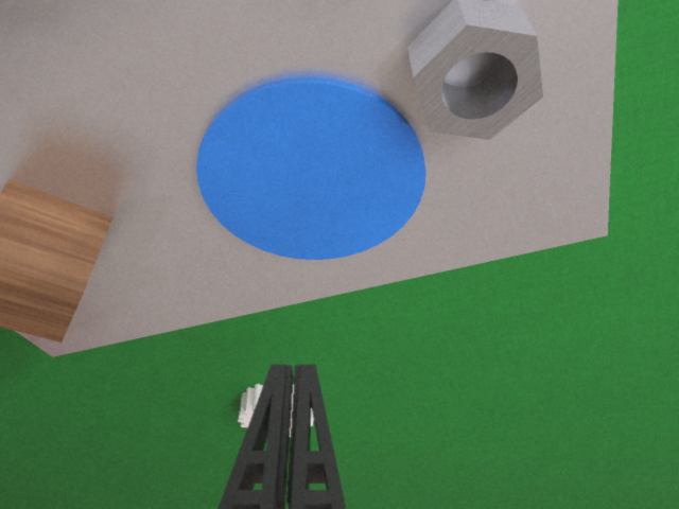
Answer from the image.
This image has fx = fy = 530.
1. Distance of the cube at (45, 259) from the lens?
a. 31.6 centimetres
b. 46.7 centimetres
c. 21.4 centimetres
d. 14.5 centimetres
c
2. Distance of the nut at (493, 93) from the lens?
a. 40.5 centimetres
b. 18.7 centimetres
b
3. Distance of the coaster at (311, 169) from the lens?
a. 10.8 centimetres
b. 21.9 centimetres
b
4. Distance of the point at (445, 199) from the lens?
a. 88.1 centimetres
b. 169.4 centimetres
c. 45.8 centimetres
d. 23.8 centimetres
d
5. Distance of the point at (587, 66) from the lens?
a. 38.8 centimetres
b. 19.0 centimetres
b
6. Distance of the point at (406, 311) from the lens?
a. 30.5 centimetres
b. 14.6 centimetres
a
